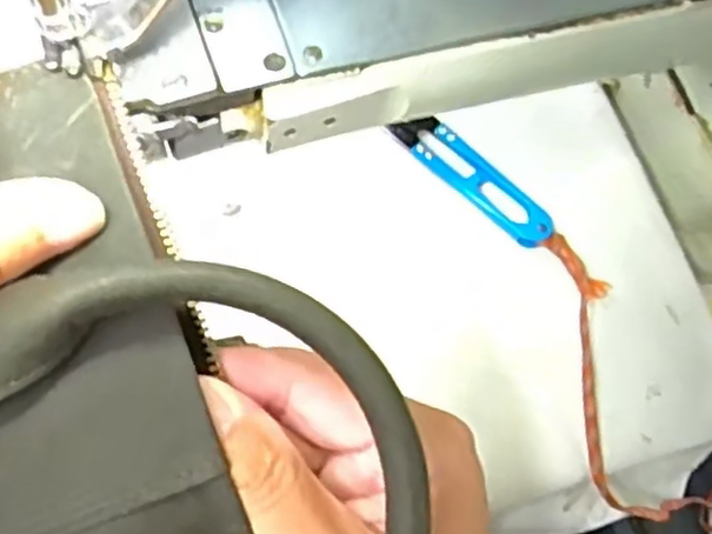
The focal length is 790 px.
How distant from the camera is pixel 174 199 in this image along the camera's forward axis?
1.130ft

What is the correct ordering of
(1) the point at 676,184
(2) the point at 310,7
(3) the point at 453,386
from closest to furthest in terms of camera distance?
(2) the point at 310,7 → (3) the point at 453,386 → (1) the point at 676,184

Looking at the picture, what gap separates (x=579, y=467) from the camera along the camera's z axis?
32.9cm

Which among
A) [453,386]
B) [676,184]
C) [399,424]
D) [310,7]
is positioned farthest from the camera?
[676,184]

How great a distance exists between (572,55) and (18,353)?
17.7 cm

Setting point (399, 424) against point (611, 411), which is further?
point (611, 411)

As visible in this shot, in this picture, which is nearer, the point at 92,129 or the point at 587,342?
the point at 92,129

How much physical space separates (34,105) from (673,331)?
270 mm

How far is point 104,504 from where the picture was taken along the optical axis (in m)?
0.186

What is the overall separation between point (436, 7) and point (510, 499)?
19.5cm

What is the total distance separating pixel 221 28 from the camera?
218 mm

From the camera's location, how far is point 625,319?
1.141 ft

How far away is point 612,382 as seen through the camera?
34.3 cm

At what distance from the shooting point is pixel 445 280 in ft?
1.124

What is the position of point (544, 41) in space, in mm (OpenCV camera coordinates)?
(54, -65, 237)

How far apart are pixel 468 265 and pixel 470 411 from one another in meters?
0.061

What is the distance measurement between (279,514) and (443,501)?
4.4 cm

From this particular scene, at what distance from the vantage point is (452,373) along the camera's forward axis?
32.9 centimetres

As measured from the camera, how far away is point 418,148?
36.3 cm

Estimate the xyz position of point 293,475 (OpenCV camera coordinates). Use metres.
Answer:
(-0.016, 0.051, 0.194)

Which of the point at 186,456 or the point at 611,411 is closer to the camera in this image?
the point at 186,456

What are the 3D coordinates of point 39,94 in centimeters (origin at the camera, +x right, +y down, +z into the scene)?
(-8.2, -4.5, 19.9)

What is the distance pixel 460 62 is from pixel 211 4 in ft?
0.241
